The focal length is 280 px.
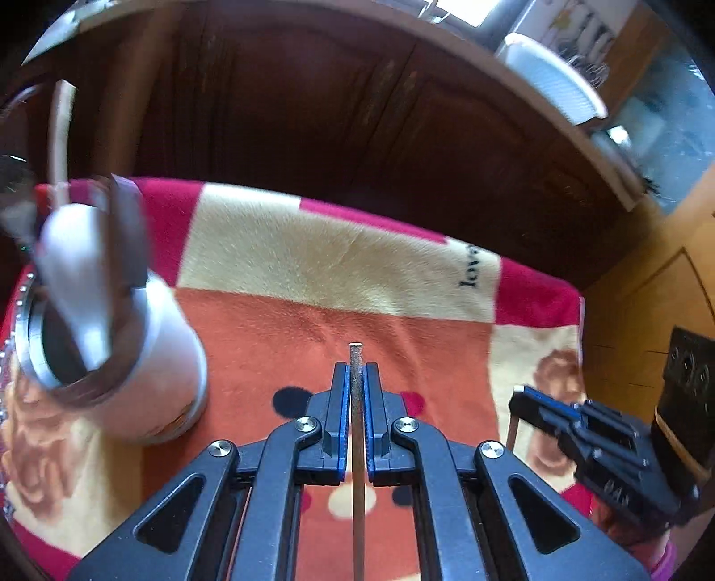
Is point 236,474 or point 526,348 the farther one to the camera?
point 526,348

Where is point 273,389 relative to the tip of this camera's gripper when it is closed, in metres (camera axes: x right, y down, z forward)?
(-0.067, 0.036, 0.075)

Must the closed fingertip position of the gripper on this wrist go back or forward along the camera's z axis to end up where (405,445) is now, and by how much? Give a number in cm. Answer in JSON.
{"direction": "back", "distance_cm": 5.8}

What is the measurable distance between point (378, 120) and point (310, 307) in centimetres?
46.3

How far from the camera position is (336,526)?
0.530 feet

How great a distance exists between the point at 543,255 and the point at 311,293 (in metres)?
0.945

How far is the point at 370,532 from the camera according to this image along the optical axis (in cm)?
16.5

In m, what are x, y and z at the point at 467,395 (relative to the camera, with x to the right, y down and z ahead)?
(0.117, 0.101, 0.265)

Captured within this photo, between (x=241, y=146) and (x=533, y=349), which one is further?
(x=241, y=146)

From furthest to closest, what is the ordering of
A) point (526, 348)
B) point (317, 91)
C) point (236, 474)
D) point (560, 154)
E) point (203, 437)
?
point (560, 154), point (317, 91), point (526, 348), point (203, 437), point (236, 474)

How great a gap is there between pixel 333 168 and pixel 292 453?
635 millimetres

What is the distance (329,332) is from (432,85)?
51.7cm

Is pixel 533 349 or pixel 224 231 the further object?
pixel 533 349

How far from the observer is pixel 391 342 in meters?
0.259

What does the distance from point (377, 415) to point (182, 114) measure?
0.688 metres

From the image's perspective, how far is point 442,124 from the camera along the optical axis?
0.487 metres

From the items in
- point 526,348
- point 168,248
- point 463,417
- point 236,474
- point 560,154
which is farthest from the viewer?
point 560,154

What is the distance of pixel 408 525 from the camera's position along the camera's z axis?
17.6 centimetres

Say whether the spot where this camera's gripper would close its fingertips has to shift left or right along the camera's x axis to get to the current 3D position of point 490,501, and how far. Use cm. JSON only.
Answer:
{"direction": "right", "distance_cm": 3.3}

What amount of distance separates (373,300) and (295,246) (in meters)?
0.089

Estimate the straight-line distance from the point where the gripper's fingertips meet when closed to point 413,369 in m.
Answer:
0.140

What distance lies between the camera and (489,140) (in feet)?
1.666

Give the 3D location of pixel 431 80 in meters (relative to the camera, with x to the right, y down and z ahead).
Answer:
(0.147, -0.435, 0.400)

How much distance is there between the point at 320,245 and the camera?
246 mm

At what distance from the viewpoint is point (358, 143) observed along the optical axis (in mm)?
538

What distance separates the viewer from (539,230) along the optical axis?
0.739 meters

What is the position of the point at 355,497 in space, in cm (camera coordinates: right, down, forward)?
(-0.1, 9.8, 11.1)
